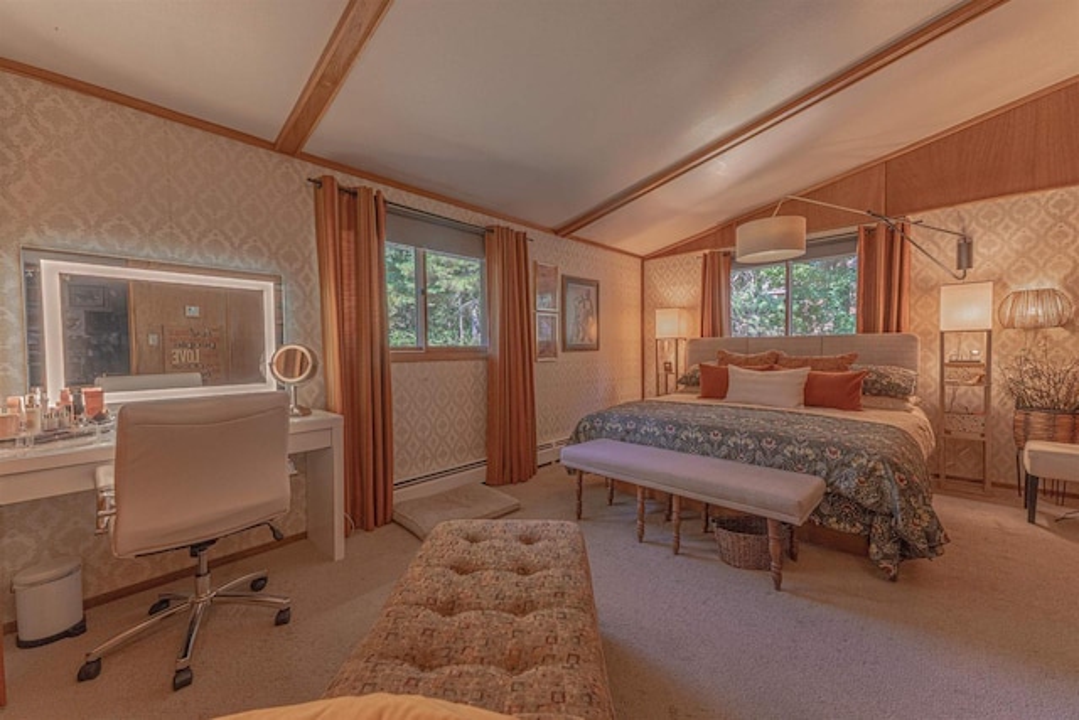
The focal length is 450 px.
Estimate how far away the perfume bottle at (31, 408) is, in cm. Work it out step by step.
Edge pixels: (32, 389), (32, 434)
True size: about 18.2 cm
Size in the image = 434 - 389 = 45 px
Distance = focal length * true size / size in the image = 450 * 18.2 / 45 = 182.0 cm
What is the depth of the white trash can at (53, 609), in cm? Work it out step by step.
Edge pixels: (47, 562), (47, 643)
True size: about 32.2 cm
Size in the image = 643 - 562 = 81 px
Distance = focal length * true size / size in the image = 450 * 32.2 / 81 = 178.9 cm
